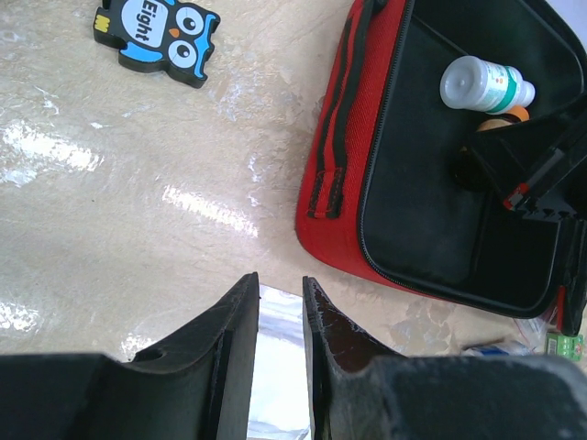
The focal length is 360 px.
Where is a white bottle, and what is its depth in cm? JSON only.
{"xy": [478, 84], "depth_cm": 31.0}
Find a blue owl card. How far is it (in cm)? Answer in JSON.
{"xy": [156, 34], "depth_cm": 22.1}
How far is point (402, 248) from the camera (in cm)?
33.7
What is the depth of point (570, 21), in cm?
46.7
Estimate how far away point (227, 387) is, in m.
0.086
